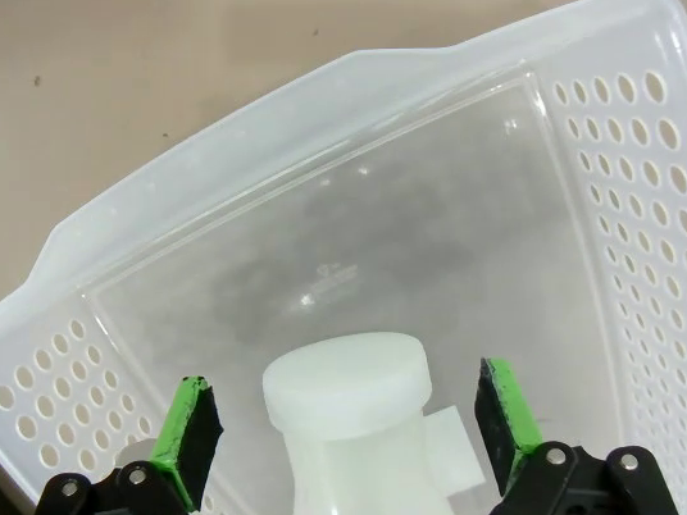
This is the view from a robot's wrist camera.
Find the real distance, not the image one, between pixel x=422, y=24 and pixel x=437, y=173. (in inches) Round it. Spell it out.
two inches
What's the depth of pixel x=141, y=341 in this frame? (in inches) Round it. Spell it out.
seven inches
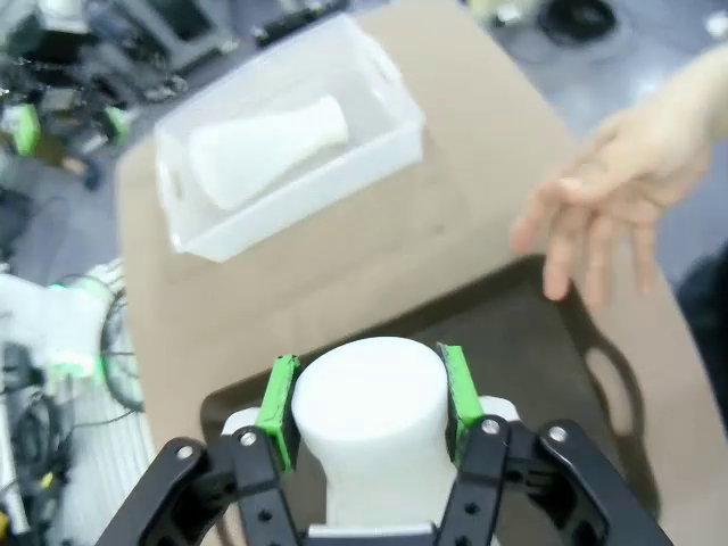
Find the real distance, not the image one, between pixel x=512, y=17 and pixel x=638, y=90. (in inches) Round it. Spell it out.
twenty-four inches
What's the depth of pixel x=427, y=195 in this frame? (in inches) Round it. Spell it out.
seventeen inches
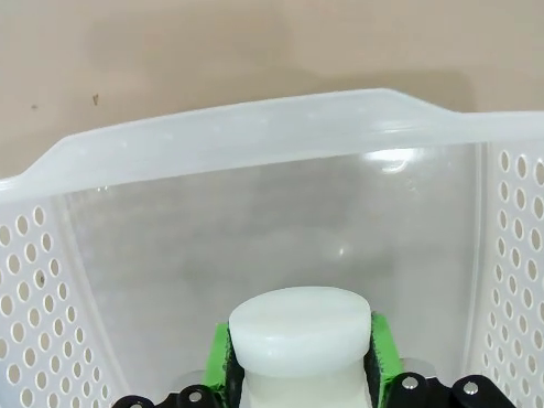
Find the real distance, not the image one, between pixel x=368, y=82 and pixel x=139, y=54. (in inches) Round it. Spell it out.
four inches
What's the depth of pixel x=368, y=82 in this frame? (in inches) Round it. Spell it out.
six inches
